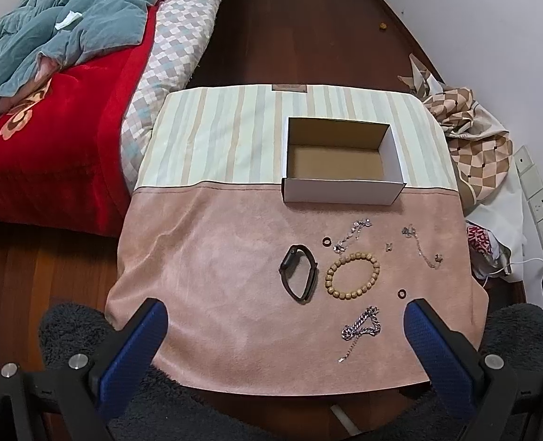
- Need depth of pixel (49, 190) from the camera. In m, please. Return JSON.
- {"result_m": 0.538}
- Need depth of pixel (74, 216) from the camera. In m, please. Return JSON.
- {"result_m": 0.611}
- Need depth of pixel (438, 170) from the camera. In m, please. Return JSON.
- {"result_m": 0.460}
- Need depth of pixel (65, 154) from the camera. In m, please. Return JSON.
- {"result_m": 0.473}
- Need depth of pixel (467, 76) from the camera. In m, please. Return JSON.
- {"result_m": 0.909}
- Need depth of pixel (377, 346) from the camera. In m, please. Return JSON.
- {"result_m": 0.347}
